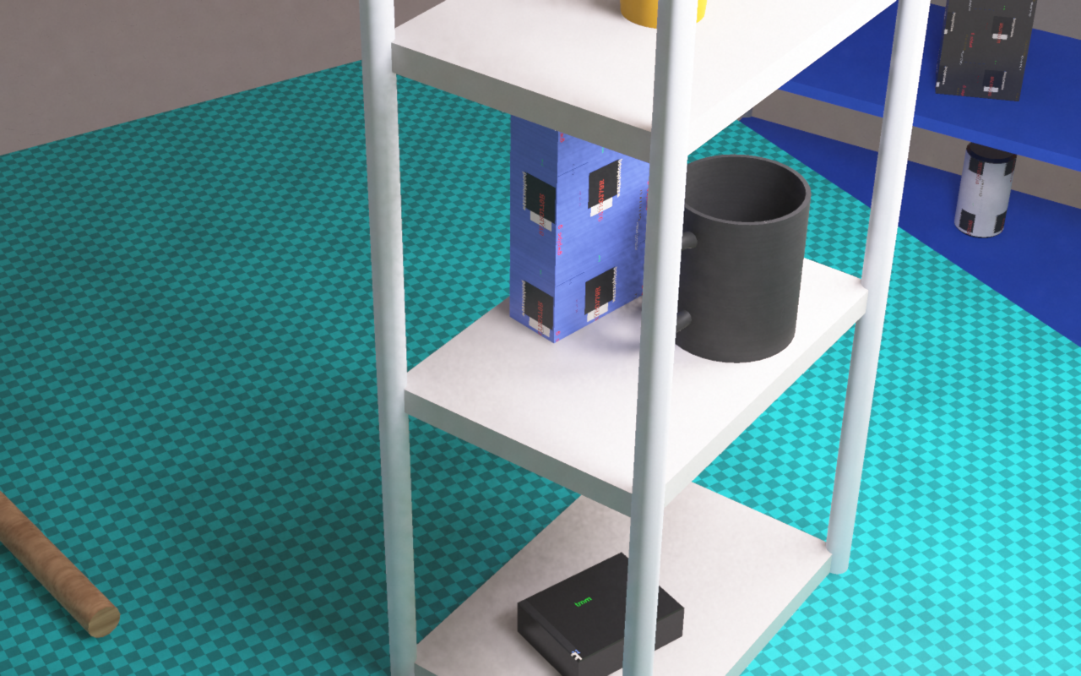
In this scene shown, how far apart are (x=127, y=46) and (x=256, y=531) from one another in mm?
2320

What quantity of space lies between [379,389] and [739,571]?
13.52 inches

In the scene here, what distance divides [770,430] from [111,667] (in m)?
0.546

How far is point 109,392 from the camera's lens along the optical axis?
1505 mm

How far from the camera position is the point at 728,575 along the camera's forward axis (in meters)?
1.308

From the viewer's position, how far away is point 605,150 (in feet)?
3.597

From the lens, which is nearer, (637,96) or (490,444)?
(637,96)

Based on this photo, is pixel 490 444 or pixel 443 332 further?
pixel 443 332

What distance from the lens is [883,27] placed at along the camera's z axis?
2.450m

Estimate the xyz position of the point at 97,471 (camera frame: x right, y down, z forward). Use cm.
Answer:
(-34.1, 10.3, 142.1)

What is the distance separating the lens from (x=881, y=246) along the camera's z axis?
117.6cm

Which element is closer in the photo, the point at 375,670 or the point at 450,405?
the point at 450,405

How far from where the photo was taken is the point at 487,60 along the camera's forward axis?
3.139 feet

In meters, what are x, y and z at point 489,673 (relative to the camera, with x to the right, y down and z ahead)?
(-0.034, 0.223, 1.227)

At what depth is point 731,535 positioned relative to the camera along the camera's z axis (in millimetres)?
1343

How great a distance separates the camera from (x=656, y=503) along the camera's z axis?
3.320ft

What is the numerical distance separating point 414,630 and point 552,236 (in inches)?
11.60

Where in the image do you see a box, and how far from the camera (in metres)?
(590,619), 1.229 metres
